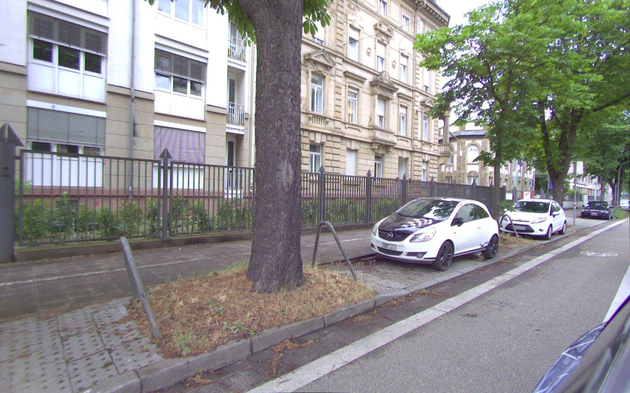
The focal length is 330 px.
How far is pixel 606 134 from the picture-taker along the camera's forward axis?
27.7 metres

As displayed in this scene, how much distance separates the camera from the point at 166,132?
1325cm

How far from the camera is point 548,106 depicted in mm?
16362

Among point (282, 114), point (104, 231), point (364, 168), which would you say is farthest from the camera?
point (364, 168)

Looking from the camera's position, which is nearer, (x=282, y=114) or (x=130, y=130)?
(x=282, y=114)

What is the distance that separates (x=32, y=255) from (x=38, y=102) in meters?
7.11

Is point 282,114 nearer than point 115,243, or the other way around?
point 282,114

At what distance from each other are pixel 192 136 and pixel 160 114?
1.50m

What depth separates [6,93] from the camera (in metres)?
9.98

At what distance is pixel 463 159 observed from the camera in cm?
3699

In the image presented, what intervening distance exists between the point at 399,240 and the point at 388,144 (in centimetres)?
1755

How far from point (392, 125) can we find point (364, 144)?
3.28m

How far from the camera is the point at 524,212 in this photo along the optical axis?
12.6m

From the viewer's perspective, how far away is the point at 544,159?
16.9 metres

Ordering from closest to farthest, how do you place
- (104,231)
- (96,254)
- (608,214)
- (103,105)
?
(96,254)
(104,231)
(103,105)
(608,214)

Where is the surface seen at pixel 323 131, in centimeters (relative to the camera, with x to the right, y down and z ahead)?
(72, -341, 1883)

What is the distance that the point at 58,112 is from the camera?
10866mm

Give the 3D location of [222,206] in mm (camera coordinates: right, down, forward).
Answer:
(-2365, 343, 8724)

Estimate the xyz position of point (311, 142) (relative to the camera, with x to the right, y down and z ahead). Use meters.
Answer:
(0.04, -2.79, 18.71)

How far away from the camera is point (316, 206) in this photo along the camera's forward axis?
1116 centimetres

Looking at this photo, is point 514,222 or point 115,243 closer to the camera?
point 115,243

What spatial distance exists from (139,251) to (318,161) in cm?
1354

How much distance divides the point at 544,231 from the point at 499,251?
4.48 meters
